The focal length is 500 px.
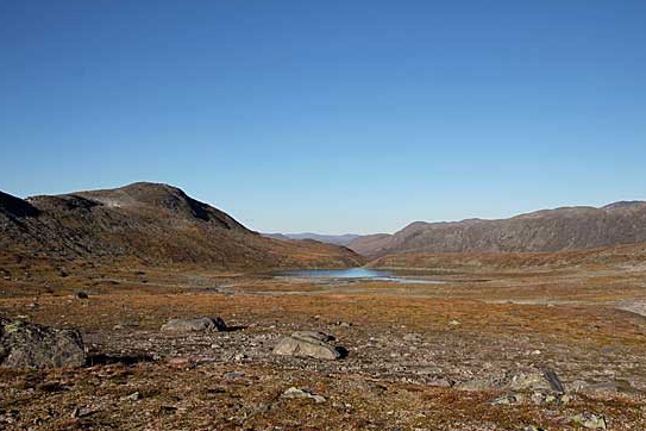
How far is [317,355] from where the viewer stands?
35.0 metres

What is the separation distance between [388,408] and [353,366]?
11973 millimetres

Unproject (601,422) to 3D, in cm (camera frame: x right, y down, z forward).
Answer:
(974, 723, 1766)

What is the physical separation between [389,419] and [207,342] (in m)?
23.8

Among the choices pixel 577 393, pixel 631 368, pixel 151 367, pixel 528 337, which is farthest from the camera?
pixel 528 337

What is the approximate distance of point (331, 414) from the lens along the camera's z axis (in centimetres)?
1970

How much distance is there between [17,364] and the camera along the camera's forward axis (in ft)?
82.9

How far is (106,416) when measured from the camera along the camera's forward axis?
18880 millimetres

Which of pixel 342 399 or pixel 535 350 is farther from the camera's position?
pixel 535 350

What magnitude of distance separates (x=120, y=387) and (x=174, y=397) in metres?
3.13

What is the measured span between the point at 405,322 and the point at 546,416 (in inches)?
1538

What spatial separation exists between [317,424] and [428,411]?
474 centimetres

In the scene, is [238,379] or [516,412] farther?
[238,379]

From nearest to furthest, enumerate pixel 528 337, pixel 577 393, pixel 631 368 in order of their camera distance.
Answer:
pixel 577 393 → pixel 631 368 → pixel 528 337

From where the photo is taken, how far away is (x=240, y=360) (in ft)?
106

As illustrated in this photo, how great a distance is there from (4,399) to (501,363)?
95.3 feet

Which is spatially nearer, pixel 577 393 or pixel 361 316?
pixel 577 393

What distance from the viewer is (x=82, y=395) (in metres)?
21.6

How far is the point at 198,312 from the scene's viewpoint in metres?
63.4

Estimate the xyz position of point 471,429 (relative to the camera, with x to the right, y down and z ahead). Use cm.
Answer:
(520, 748, 1768)

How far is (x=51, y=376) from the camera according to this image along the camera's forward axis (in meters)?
24.2

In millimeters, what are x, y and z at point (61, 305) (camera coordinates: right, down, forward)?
(-33437, 11508, 64566)

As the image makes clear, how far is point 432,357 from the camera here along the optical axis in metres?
36.5
